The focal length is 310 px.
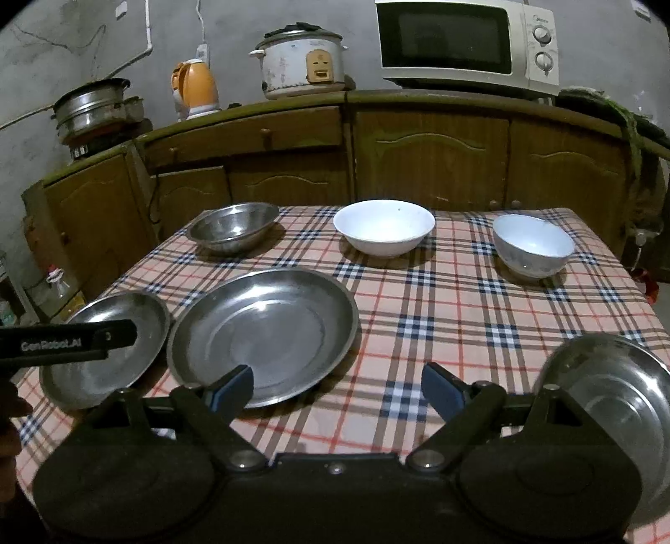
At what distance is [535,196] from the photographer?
24.26 inches

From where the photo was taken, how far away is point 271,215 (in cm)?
52.8

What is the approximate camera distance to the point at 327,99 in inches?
25.37

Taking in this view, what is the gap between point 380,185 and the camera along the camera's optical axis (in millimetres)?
739

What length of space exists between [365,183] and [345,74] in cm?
61.5

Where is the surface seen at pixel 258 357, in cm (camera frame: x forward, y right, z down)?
(31.9, -8.2, 6.8)

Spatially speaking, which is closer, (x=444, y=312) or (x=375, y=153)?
(x=444, y=312)

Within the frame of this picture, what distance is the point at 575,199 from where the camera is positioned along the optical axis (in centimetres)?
57.6

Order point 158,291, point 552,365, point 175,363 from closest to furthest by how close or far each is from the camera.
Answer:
point 552,365
point 175,363
point 158,291

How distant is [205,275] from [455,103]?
61.8cm

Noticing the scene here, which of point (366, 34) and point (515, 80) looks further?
point (366, 34)

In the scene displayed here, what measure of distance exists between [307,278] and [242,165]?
599mm

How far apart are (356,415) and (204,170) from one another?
87.9cm

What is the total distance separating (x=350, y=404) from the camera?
26.1 cm

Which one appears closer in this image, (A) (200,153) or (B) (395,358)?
(B) (395,358)

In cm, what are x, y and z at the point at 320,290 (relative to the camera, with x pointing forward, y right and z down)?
(37.9, -1.9, -0.3)

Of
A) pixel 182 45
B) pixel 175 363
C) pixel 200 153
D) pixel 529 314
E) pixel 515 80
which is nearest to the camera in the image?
pixel 175 363

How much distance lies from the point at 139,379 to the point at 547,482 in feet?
1.24

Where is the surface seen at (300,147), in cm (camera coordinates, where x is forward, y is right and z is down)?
(72.2, -9.1, -36.6)

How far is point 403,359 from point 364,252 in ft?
0.72

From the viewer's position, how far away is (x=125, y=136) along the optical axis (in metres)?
0.92

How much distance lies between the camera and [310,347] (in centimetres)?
32.5

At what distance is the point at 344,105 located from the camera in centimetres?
64.7
